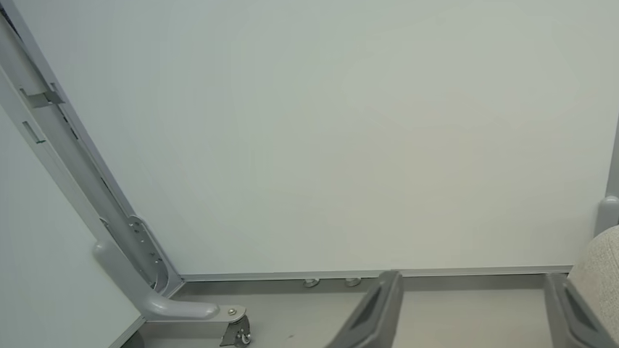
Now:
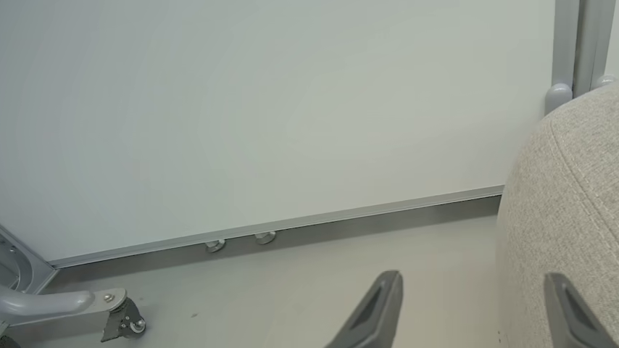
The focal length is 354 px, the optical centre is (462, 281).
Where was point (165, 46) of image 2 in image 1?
[329, 141]
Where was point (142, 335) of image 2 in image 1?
[247, 346]
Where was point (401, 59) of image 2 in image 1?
[494, 168]
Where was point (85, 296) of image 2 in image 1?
[213, 307]
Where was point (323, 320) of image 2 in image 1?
out of view
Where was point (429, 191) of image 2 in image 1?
[496, 263]
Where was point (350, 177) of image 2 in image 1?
[436, 244]
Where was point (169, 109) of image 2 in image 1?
[318, 181]
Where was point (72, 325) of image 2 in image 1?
[189, 330]
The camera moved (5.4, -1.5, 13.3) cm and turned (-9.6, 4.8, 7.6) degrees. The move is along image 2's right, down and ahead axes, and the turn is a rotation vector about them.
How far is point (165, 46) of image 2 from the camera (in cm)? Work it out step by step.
Same point in image 1: (329, 141)
Lens distortion: too large to triangulate
Depth: about 43.5 cm
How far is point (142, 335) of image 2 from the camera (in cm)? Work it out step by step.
Same point in image 1: (247, 346)
Lens distortion: too large to triangulate
Depth: about 62.2 cm
